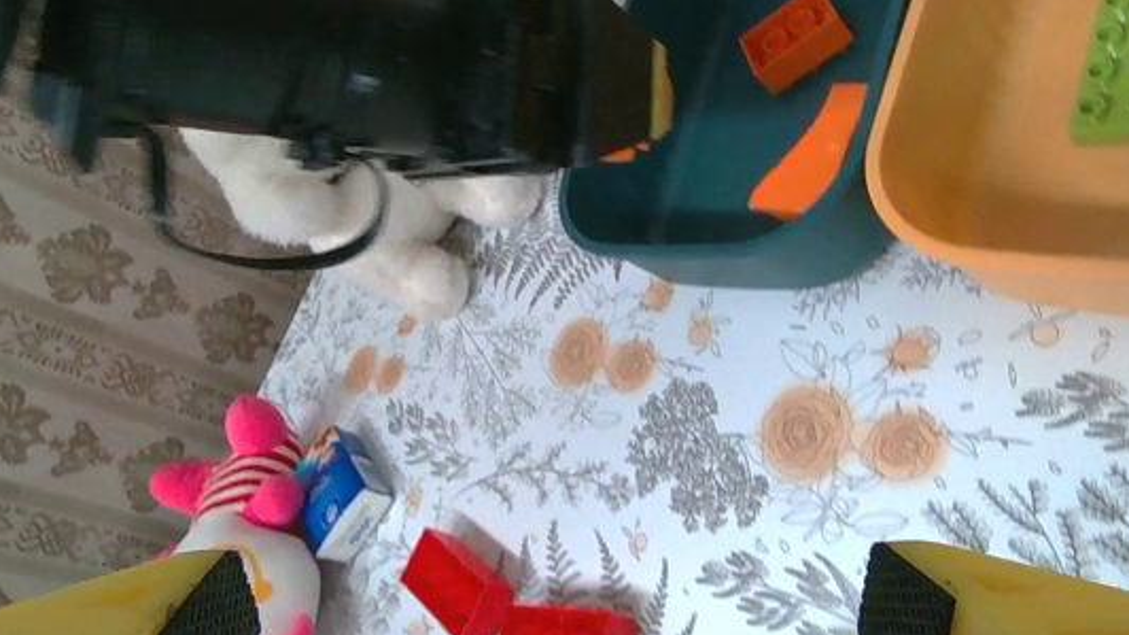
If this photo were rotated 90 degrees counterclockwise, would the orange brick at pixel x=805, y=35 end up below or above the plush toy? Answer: above
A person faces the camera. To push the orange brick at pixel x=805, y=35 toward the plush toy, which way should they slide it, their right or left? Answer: right
